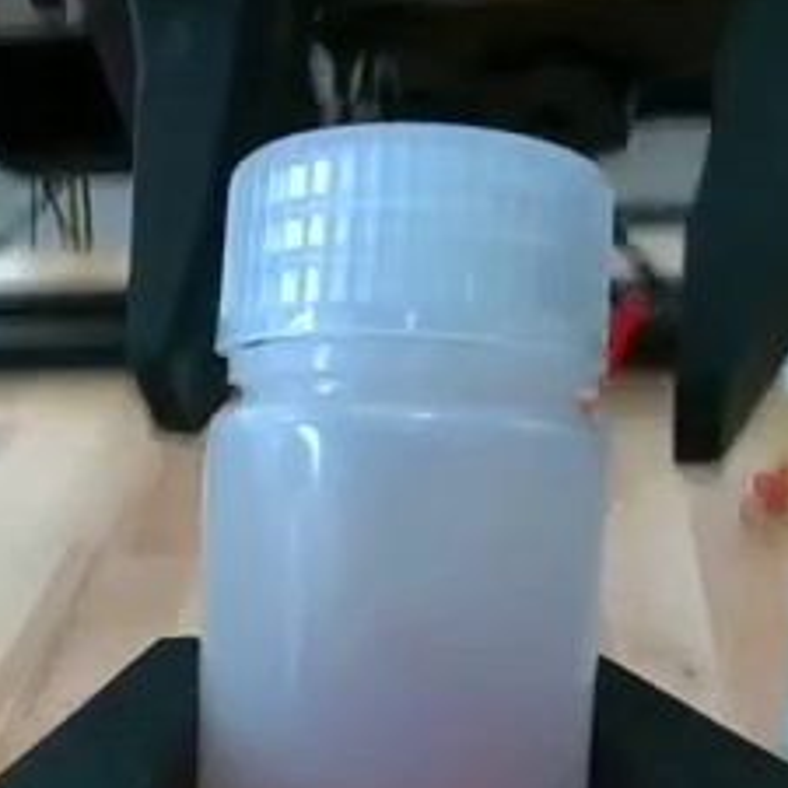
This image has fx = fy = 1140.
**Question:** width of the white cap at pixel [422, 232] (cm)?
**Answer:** Around 1.5cm

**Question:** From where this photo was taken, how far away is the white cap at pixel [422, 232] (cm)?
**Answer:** Around 8.0cm

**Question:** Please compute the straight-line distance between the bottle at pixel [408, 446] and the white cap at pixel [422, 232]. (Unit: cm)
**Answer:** Around 1.5cm

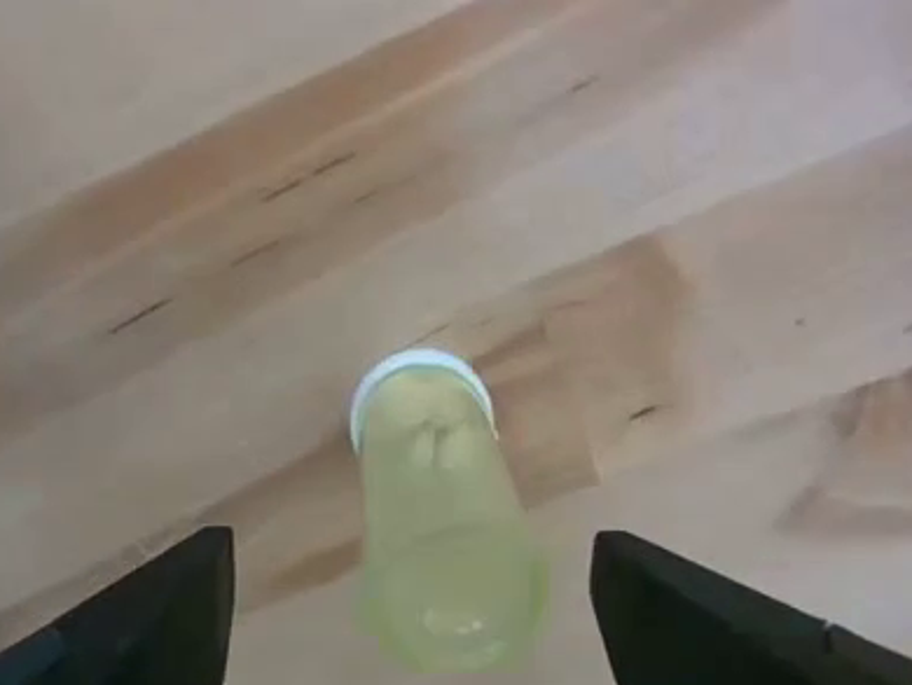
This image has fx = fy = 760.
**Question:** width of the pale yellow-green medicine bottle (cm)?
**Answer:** Around 2.1cm

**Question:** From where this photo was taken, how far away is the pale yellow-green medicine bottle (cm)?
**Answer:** Around 9.5cm

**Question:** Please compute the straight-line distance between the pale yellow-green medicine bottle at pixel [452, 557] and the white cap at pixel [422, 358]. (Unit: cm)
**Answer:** Around 5.6cm

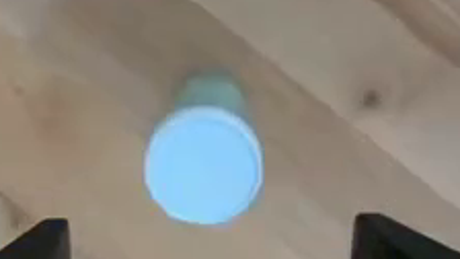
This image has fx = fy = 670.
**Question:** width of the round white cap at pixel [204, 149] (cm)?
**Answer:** Around 2.6cm

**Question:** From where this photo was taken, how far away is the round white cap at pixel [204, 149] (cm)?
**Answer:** Around 15.1cm

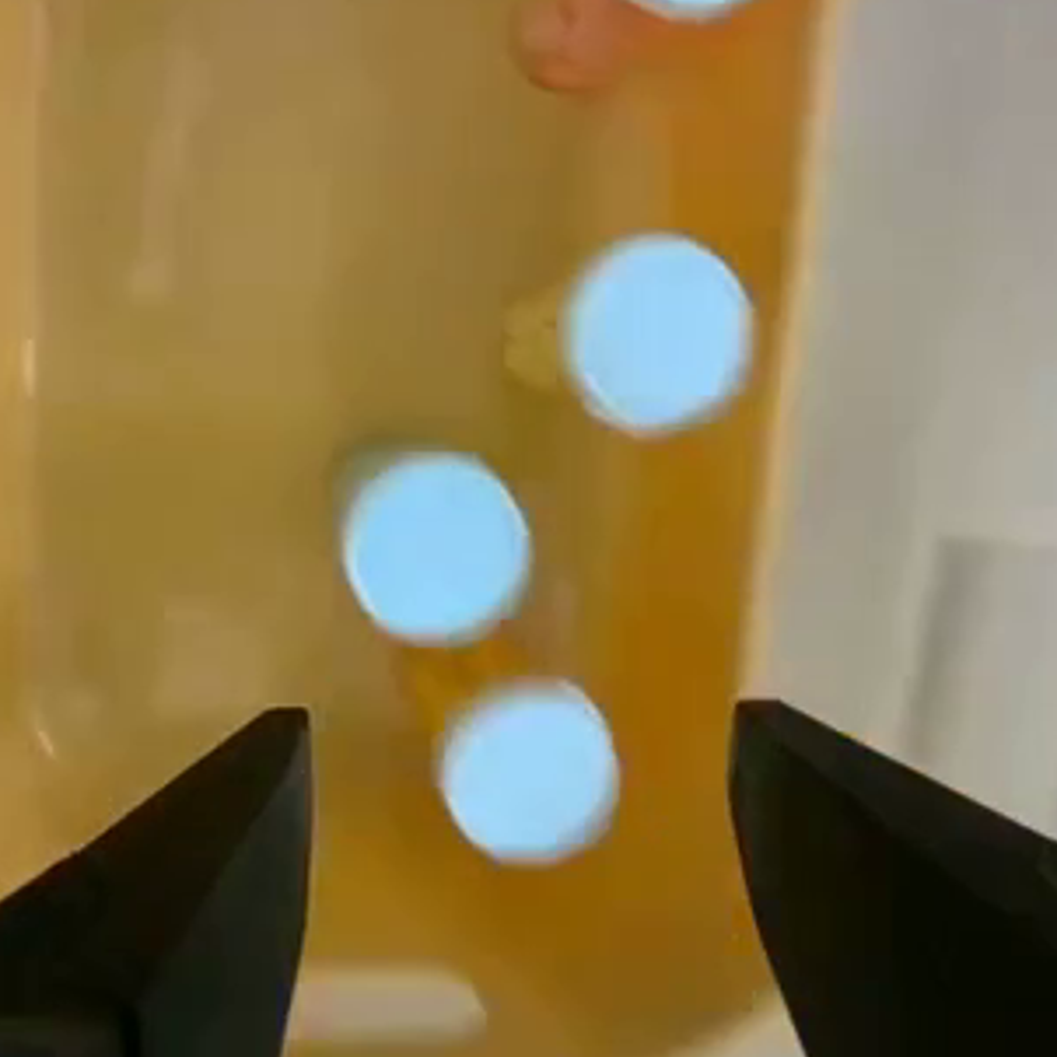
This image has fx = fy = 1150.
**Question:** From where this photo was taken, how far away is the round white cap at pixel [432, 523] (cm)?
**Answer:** Around 16.1cm

